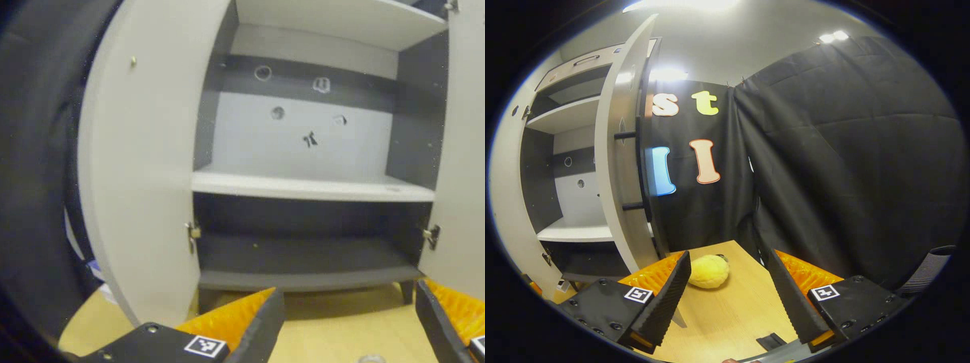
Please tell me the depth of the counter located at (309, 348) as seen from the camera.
390 millimeters
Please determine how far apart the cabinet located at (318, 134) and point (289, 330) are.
574 millimeters
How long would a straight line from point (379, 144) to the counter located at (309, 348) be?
649 millimeters
